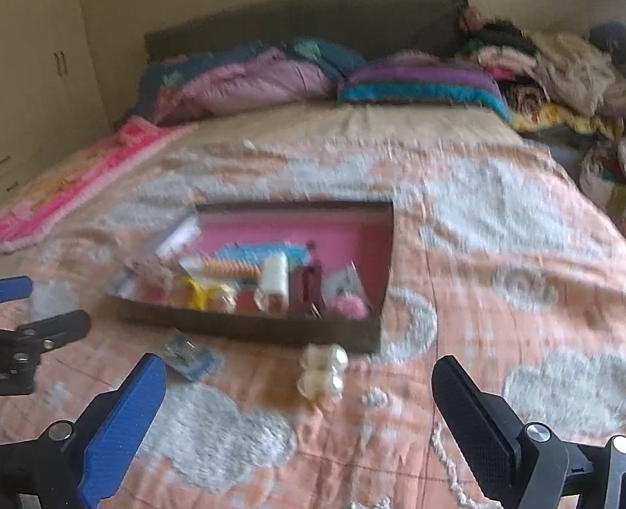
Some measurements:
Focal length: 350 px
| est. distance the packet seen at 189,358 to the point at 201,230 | 271 millimetres |
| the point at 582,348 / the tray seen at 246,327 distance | 317 millimetres |
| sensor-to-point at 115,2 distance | 1907 millimetres |
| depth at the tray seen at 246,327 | 298 millimetres |
